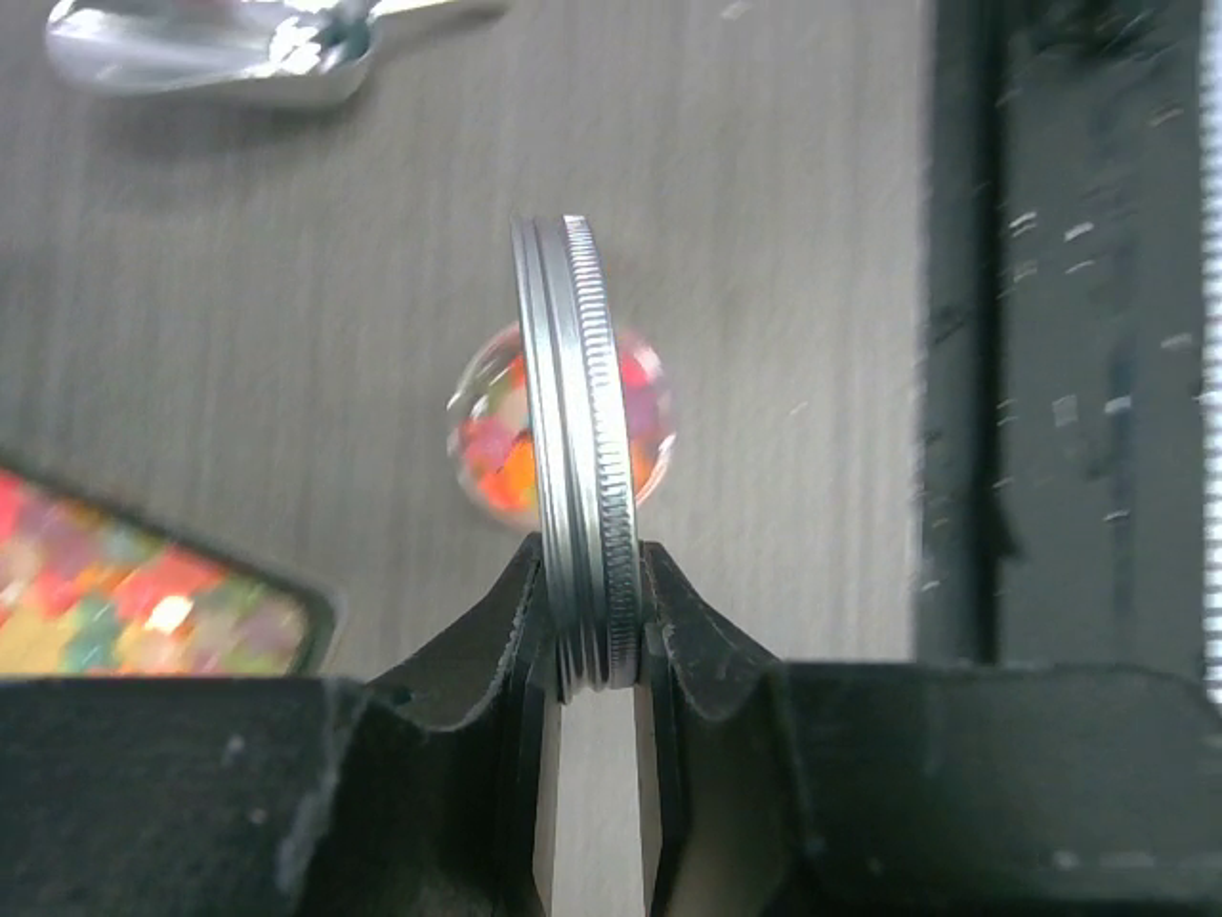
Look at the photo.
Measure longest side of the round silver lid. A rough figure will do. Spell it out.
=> Seven centimetres.
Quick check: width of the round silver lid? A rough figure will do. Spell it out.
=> One centimetre.
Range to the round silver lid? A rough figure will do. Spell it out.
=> Nine centimetres.
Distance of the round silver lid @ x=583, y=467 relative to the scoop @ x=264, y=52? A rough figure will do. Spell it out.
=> Twenty-nine centimetres.
